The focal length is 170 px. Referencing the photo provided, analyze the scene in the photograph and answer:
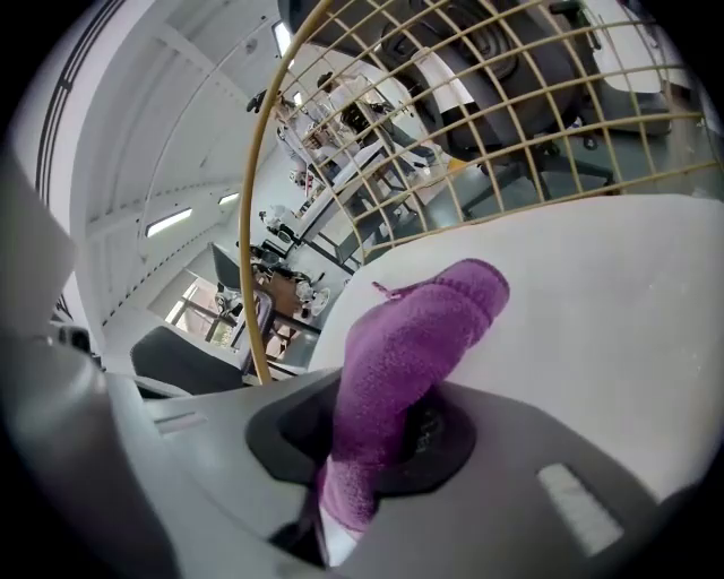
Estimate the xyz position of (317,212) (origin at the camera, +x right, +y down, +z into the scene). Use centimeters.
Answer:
(-26.0, -40.1, 86.8)

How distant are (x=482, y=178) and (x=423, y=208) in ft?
1.276

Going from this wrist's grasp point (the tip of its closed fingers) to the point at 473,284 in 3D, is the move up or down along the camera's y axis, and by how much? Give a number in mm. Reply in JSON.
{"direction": "up", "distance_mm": 54}

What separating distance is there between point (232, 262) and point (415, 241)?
76.5cm

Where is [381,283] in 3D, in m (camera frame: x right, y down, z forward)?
(0.016, -0.002, 0.162)

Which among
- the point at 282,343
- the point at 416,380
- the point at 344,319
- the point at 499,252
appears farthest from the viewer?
the point at 282,343

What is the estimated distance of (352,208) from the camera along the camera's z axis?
109.6 cm

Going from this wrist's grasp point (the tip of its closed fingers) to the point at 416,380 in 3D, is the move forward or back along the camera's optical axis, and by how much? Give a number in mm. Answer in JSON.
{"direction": "back", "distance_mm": 50}

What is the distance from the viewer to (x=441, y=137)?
1.172ft

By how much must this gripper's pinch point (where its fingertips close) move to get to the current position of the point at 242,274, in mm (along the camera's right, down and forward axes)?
(-132, -66, 63)

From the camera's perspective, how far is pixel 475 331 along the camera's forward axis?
5.8 cm

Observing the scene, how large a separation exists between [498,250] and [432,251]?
5.6 centimetres

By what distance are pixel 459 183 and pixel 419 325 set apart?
1.115 metres

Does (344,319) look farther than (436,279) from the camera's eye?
Yes

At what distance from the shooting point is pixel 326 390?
78 mm

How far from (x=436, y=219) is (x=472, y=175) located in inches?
14.28

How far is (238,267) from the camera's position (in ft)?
2.074

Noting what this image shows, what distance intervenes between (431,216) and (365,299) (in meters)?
0.916

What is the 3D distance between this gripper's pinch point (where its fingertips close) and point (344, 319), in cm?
5.7

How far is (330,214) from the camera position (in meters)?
0.897

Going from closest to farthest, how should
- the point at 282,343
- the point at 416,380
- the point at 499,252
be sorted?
the point at 416,380 < the point at 499,252 < the point at 282,343

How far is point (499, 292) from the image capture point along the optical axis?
6.4 centimetres

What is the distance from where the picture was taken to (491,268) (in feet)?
0.230

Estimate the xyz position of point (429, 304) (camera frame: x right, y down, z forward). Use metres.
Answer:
(0.026, 0.008, 0.066)

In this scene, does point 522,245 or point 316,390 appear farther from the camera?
point 522,245

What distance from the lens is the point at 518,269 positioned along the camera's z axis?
0.310ft

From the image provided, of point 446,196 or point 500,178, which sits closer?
point 500,178
